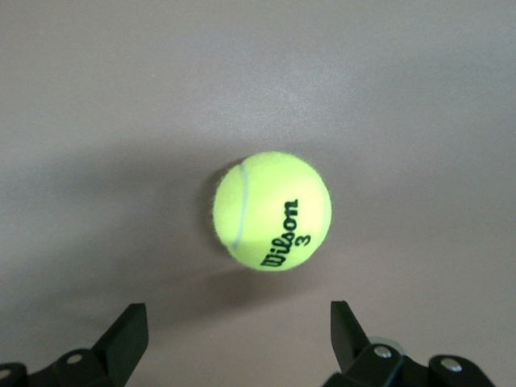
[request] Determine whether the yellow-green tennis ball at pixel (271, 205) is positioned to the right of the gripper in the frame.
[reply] yep
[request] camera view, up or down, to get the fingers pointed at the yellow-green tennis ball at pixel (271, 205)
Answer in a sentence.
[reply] In the wrist camera image, pointing straight at the yellow-green tennis ball at pixel (271, 205) requires the gripper to move up.
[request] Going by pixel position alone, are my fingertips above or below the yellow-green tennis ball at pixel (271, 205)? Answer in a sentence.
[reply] In the image, the fingertips are below the yellow-green tennis ball at pixel (271, 205).
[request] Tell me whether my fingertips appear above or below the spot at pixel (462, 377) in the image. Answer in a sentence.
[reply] The fingertips appear above the spot at pixel (462, 377) in the image.
